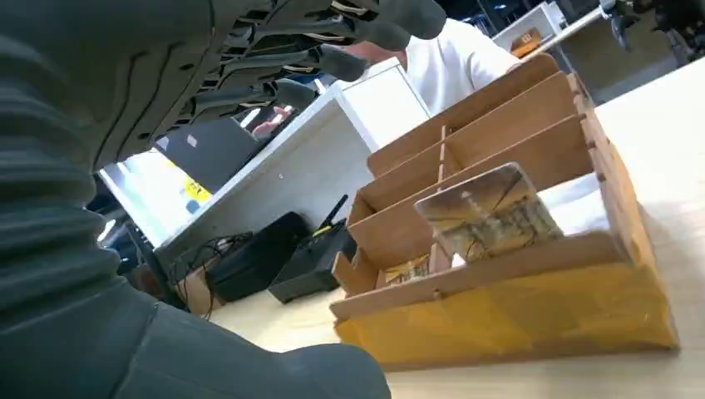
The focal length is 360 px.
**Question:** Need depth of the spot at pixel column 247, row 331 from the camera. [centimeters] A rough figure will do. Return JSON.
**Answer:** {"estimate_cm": 62}

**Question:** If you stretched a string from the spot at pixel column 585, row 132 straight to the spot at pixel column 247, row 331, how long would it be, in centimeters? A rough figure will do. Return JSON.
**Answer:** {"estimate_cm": 59}

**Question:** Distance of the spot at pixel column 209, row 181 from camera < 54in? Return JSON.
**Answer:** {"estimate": true}

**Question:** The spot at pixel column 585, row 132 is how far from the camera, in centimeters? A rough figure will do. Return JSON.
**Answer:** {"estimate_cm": 20}

